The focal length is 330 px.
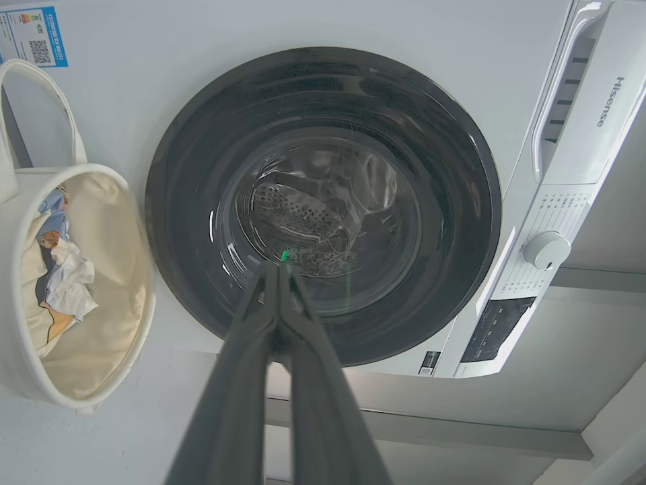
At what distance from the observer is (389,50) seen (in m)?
0.344

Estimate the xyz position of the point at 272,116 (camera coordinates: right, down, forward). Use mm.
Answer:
(-61, -148, 381)

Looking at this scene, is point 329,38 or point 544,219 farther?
point 544,219

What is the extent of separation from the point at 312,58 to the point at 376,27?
0.230ft

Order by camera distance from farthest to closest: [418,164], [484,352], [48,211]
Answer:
[484,352] → [418,164] → [48,211]

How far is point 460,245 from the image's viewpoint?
1.500ft

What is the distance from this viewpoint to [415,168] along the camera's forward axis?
0.428 m

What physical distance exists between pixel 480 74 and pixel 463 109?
0.130 ft

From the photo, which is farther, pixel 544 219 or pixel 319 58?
pixel 544 219

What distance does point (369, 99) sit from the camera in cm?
36.8

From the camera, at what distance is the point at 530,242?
1.580ft

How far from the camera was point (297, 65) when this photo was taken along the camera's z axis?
0.341 m

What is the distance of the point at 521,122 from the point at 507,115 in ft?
0.065

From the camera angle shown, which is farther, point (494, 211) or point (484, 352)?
point (484, 352)

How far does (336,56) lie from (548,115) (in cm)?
24.9

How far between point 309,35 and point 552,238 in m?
0.405

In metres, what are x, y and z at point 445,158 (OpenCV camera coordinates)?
(0.142, -0.098, 0.404)

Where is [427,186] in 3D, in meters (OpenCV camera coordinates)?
(0.133, -0.071, 0.443)

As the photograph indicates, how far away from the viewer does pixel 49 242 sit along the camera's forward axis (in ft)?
1.022

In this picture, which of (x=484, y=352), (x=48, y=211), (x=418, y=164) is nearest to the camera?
(x=48, y=211)

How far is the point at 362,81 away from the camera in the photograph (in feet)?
1.158

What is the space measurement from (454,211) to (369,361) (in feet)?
0.870

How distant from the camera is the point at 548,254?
47.8 cm
